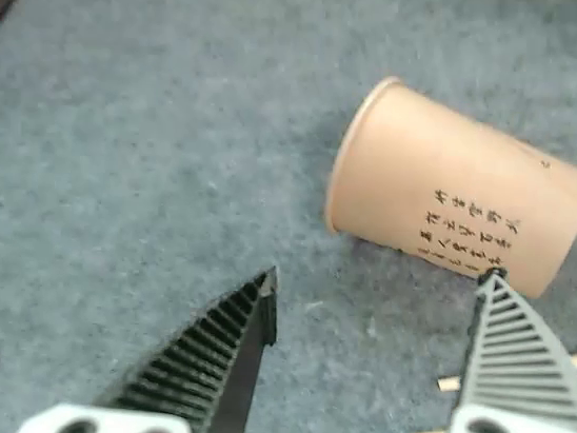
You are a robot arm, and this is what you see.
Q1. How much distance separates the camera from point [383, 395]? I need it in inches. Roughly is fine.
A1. 8

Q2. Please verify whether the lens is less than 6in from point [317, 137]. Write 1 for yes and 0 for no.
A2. 0

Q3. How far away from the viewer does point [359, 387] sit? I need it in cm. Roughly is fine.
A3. 21

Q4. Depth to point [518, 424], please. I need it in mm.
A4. 72

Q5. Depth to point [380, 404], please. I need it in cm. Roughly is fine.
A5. 21

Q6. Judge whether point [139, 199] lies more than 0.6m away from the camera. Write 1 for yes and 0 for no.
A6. 0

